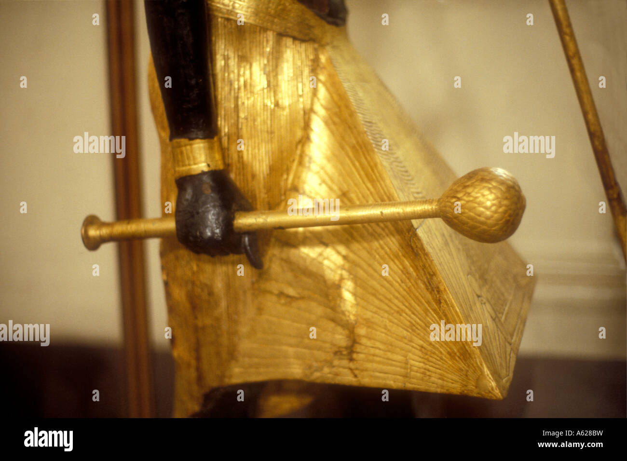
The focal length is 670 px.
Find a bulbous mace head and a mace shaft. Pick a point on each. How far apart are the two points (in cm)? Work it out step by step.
Bulbous mace head: pixel (483, 205), depth ~ 84.9 cm
Mace shaft: pixel (261, 221), depth ~ 94.6 cm
Difference in the image plane ~ 28.9 cm
Depth difference = 94.6 - 84.9 = 9.7 cm
Total distance = sqrt(difference in the image plane**2 + depth difference**2) = sqrt(28.9**2 + 9.7**2) = 30.5 cm
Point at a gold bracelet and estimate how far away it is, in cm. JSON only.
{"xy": [196, 156], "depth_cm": 98.6}
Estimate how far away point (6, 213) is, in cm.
133.9
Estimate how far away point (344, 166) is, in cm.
101.6
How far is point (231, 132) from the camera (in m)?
1.07
